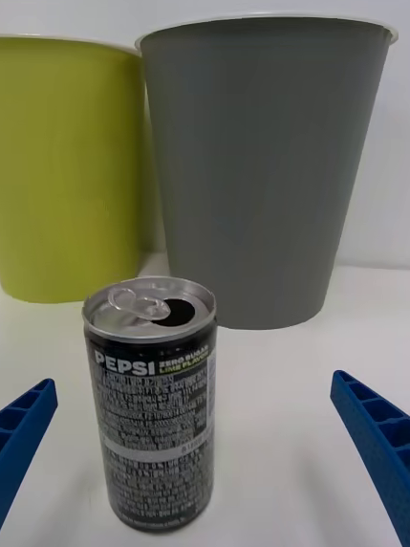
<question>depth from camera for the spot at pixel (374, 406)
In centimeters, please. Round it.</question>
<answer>~12 cm</answer>
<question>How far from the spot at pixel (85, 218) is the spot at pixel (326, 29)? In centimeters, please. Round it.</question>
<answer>~24 cm</answer>
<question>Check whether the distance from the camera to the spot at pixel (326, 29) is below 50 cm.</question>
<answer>Yep</answer>
